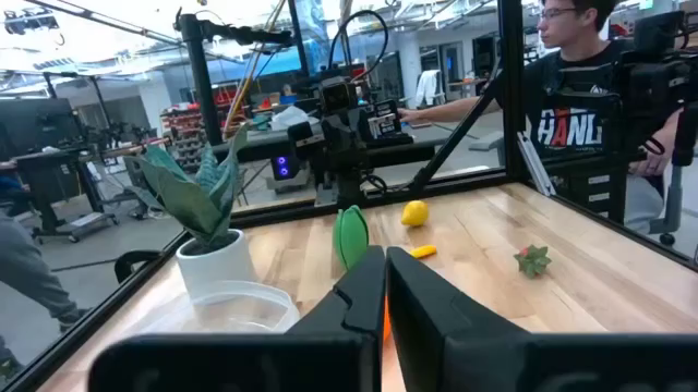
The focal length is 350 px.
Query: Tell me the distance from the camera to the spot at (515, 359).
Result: 0.036 m
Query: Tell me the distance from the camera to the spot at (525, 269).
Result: 0.418 m
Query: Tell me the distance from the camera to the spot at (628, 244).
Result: 0.430 m
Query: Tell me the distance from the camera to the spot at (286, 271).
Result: 0.513 m
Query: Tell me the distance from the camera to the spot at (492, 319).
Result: 0.062 m
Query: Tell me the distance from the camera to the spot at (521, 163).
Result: 0.703 m
